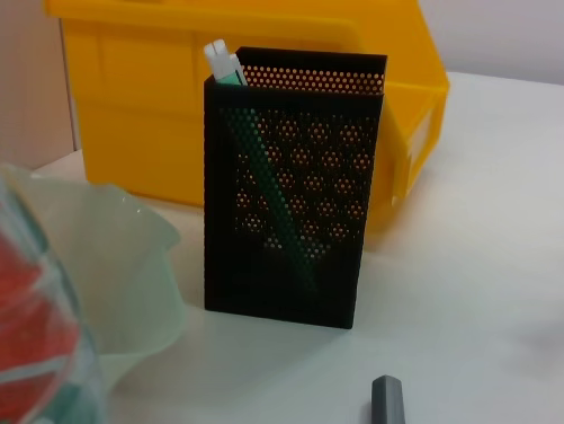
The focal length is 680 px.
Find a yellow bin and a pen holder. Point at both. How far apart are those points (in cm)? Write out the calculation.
Yellow bin: at (135, 56), depth ≈ 39.4 cm
Pen holder: at (291, 138), depth ≈ 28.2 cm
Difference in the image plane ≈ 10.4 cm
Depth difference = 39.4 − 28.2 = 11.2 cm
Straight-line distance = √(difference in the image plane² + depth difference²) = √(10.4² + 11.2²) = 15.3 cm
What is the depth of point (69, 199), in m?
0.332
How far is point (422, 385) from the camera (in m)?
0.286
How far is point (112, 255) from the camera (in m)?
0.305
